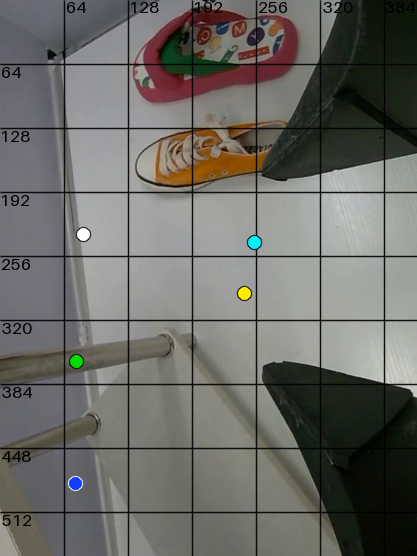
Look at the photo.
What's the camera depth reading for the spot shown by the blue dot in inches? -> Approximately 23.7 inches.
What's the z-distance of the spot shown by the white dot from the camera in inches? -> Maybe 26.7 inches.
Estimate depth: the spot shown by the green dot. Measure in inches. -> About 14.7 inches from the camera.
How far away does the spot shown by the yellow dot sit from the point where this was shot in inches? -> 21.1 inches, roughly.
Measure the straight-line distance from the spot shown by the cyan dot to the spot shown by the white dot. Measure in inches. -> Close to 12.1 inches.
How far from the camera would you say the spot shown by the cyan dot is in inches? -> That's 21.0 inches.
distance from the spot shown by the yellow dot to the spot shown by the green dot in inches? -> About 9.5 inches apart.
